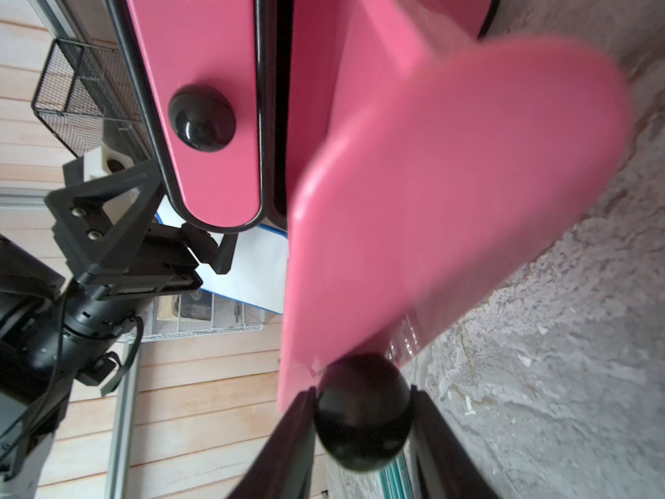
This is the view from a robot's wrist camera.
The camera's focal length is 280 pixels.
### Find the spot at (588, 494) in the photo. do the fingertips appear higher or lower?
higher

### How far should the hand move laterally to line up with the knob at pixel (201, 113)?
3.0 in left

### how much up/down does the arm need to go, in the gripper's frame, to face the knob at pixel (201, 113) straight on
3.2 in up

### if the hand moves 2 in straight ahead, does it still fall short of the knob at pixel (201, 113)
yes

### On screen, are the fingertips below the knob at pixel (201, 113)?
yes

